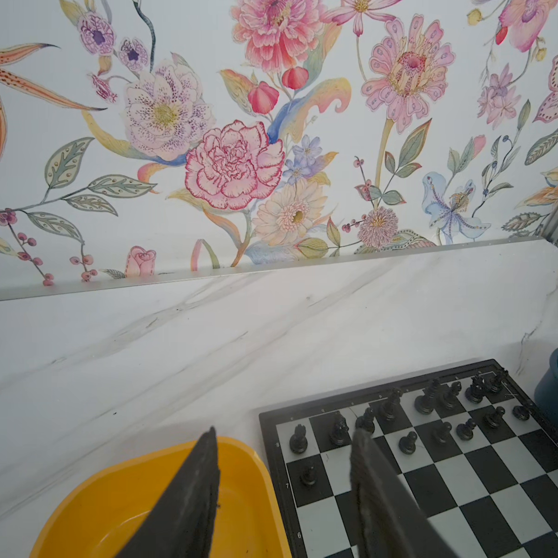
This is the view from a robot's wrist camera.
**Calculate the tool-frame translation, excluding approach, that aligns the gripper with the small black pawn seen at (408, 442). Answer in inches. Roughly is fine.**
right by 5 inches, then down by 8 inches

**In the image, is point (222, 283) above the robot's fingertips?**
yes

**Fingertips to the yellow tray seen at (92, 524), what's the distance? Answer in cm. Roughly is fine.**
25 centimeters

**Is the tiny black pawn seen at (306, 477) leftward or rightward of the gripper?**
right

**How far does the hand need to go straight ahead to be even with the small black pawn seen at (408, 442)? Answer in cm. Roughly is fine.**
14 centimeters

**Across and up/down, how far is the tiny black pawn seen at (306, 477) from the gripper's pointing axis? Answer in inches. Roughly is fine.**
right by 1 inch, then down by 8 inches

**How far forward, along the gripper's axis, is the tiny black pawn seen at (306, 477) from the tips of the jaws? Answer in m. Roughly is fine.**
0.12 meters

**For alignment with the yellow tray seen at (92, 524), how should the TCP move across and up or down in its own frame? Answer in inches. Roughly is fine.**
left by 6 inches, then down by 7 inches

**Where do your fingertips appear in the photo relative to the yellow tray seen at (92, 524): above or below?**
above

